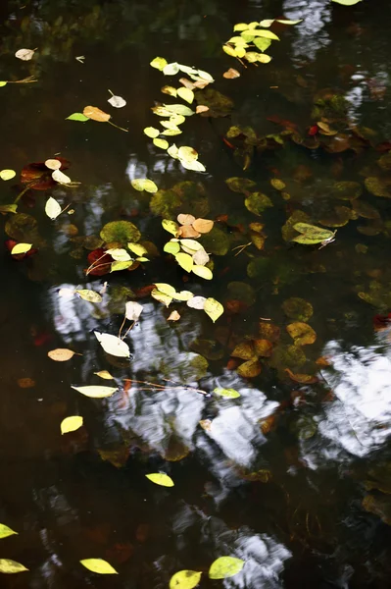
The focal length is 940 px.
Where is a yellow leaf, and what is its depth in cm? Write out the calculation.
Position in the image: (98, 566)
Edge pixels: (80, 561), (117, 572)
Apparent span = √((117 - 80)² + (572 - 561)²) = 39 px
True span ≈ 6.1 cm
Depth = focal length × true span / apparent span = 940 × 6.1 / 39 = 147.0 cm
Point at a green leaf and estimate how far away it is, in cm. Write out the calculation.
Position in the image: (95, 391)
Edge pixels: (71, 387), (115, 392)
Apparent span = √((115 - 71)² + (392 - 387)²) = 44 px
True span ≈ 7.9 cm
Depth = focal length × true span / apparent span = 940 × 7.9 / 44 = 168.8 cm
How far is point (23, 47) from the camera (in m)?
2.424
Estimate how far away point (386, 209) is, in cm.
206.4
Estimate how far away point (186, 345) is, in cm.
178.2
